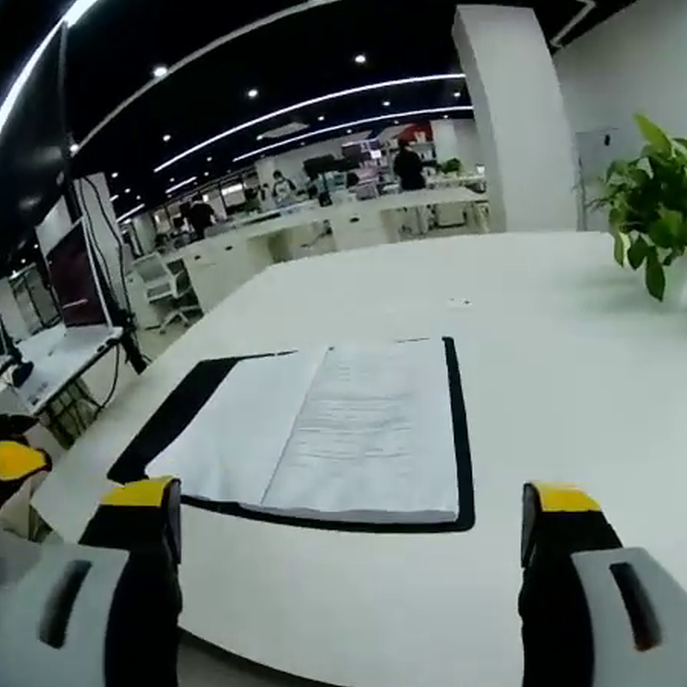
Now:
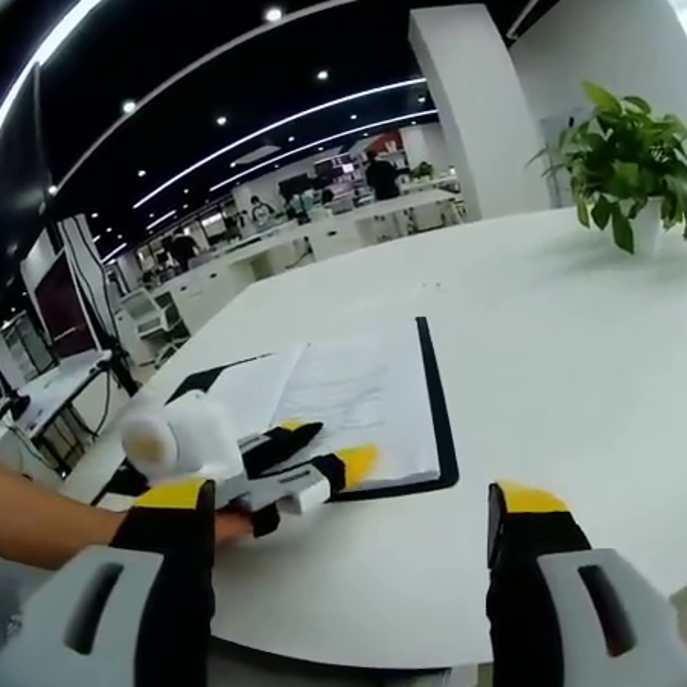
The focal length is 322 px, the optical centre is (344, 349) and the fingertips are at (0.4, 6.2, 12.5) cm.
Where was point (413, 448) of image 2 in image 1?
[434, 481]
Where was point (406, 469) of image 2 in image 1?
[426, 503]
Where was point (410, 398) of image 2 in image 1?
[433, 425]
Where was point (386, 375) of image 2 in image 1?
[410, 397]
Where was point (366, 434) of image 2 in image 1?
[387, 462]
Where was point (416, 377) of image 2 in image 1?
[441, 403]
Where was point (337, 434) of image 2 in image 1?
[358, 457]
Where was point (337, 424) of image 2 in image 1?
[358, 444]
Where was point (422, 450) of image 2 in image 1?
[443, 485]
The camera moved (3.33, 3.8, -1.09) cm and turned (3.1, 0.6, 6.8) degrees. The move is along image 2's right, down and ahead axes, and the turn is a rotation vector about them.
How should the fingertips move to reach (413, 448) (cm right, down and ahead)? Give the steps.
Match in image 1: (434, 481)
Lens distortion: too large to triangulate
Depth by eye ≈ 26.5 cm
Right of the camera ≈ 5.9 cm
Down from the camera ≈ 8.6 cm
From the fingertips = (right, down, depth) - fingertips = (5.9, 8.6, 26.5) - (0.4, 6.2, 12.5) = (5.5, 2.4, 14.0) cm
Would closing now pinch that exact spot? no
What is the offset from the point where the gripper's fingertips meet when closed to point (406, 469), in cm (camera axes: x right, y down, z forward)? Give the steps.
Match in image 1: (426, 503)
Lens distortion: too large to triangulate
Depth by eye ≈ 24.9 cm
Right of the camera ≈ 5.0 cm
Down from the camera ≈ 9.8 cm
From the fingertips = (right, down, depth) - fingertips = (5.0, 9.8, 24.9) - (0.4, 6.2, 12.5) = (4.6, 3.6, 12.4) cm
Would closing now pinch that exact spot? no
